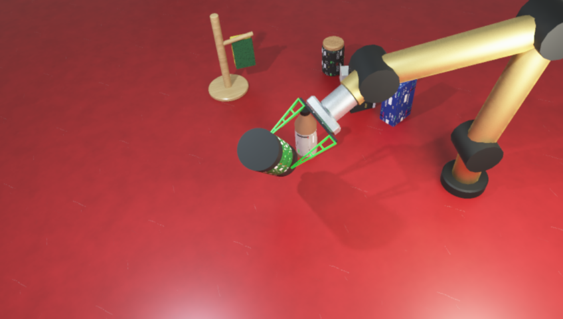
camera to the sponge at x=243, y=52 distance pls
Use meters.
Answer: 1.48 meters
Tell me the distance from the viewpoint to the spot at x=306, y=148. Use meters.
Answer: 1.27 meters
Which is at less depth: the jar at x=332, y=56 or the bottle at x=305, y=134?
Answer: The bottle
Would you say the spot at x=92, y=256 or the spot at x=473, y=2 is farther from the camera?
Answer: The spot at x=473, y=2
